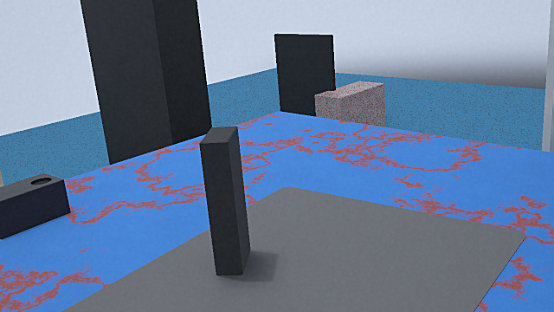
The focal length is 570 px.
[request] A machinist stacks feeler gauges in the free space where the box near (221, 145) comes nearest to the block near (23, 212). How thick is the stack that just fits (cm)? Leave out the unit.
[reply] 19.8
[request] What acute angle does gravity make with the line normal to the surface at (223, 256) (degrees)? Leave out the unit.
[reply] 90
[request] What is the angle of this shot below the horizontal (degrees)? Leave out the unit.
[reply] 18
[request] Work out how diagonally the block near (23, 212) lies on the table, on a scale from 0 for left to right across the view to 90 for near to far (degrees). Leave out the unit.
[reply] 49
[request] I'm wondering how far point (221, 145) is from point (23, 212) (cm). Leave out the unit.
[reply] 25.1
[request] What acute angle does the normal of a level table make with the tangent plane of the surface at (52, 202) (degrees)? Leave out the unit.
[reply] 0
